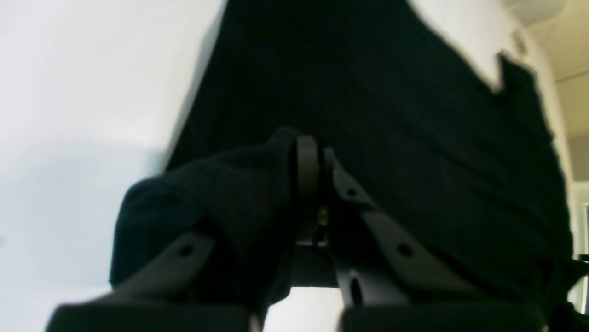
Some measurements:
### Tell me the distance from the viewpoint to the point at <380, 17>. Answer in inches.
approx. 11.6 inches

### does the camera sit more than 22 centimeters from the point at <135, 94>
no

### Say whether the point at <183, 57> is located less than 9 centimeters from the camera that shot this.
no

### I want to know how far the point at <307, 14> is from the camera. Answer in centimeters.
approx. 24.2 centimeters

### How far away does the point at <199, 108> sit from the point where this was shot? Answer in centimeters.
approx. 16.6 centimeters

